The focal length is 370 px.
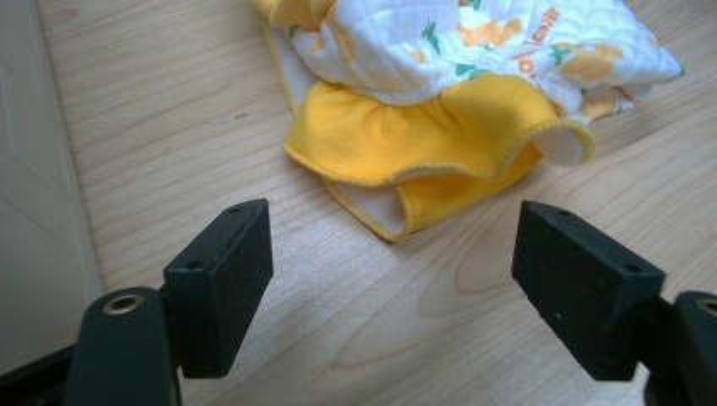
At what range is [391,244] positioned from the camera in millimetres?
129

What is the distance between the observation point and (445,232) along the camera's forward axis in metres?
0.132

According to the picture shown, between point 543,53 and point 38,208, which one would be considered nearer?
point 38,208

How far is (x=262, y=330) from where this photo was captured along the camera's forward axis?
0.113 metres

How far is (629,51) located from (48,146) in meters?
0.206

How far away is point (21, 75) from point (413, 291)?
5.94 inches

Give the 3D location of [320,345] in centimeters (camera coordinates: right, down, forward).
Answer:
(-1.2, 4.3, 11.1)

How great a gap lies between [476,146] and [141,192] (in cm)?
12.0

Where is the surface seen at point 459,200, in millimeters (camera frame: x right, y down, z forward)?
(34, -1, 126)

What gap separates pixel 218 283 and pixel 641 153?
17.4 centimetres

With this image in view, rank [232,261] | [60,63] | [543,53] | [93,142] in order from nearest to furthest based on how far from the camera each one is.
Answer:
[232,261] < [543,53] < [93,142] < [60,63]

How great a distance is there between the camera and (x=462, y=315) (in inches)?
4.62

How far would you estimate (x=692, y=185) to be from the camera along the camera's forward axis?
148 mm

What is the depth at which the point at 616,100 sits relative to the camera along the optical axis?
16.0 cm

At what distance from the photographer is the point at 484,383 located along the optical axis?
0.353 ft

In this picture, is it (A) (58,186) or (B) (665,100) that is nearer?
(A) (58,186)

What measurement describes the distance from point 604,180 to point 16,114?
7.99 inches

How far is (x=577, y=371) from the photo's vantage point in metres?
0.110

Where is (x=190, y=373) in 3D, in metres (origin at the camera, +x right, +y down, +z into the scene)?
(-0.031, 0.031, 0.067)

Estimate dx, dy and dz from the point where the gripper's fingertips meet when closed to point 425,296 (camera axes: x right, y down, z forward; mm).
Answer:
(12, 23, 7)

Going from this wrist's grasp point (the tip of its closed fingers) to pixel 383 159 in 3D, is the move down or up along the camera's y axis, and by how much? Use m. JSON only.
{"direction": "up", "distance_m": 0.022}

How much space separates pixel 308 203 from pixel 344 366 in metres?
0.057

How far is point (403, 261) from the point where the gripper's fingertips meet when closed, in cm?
1.9

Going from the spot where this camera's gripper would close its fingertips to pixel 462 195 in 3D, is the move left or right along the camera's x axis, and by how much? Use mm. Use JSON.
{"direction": "right", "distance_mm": 26}

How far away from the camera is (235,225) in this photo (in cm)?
7.8

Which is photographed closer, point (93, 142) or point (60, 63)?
point (93, 142)

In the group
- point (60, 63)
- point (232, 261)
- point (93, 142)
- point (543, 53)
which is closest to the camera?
point (232, 261)
